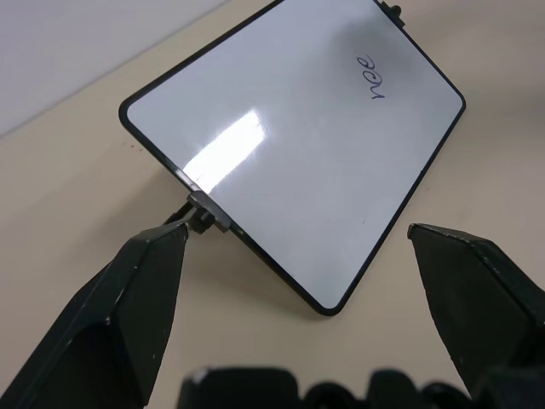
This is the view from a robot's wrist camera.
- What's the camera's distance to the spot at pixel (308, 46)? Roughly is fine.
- about 11 inches
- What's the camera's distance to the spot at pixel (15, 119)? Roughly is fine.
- about 14 inches
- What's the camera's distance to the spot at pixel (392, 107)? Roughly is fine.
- about 12 inches
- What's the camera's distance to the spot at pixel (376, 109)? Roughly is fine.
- about 12 inches
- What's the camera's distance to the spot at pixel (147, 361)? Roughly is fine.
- about 3 inches
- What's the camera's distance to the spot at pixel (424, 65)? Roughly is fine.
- about 13 inches
